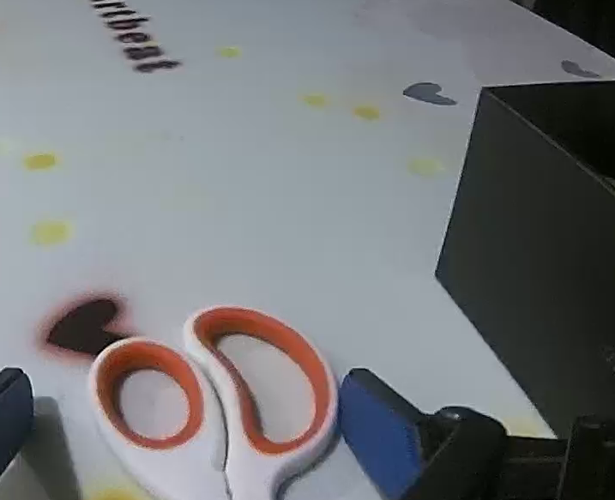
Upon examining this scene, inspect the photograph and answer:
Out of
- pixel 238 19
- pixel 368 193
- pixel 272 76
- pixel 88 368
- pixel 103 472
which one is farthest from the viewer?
pixel 238 19

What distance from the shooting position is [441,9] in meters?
0.475

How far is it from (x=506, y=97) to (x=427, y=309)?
0.070 metres

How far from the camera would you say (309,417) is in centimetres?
16.3

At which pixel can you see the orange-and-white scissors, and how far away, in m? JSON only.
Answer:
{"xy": [220, 427], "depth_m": 0.151}

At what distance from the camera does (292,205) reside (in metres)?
0.239

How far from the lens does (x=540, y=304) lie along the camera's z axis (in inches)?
6.60

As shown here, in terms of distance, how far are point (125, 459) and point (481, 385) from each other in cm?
10.2

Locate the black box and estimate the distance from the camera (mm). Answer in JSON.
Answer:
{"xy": [606, 286], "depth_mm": 144}

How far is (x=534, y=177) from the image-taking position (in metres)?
0.161

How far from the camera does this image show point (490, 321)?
0.190 meters

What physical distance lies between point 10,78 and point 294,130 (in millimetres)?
157

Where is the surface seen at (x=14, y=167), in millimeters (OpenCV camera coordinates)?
(-118, -34, 238)

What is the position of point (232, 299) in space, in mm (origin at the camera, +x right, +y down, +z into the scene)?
(-23, 15, 195)

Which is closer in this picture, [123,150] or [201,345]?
[201,345]

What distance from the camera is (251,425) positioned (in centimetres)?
15.4

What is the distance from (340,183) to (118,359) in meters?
0.125

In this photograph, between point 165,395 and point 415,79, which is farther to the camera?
point 415,79

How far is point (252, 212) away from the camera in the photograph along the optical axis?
0.232 m
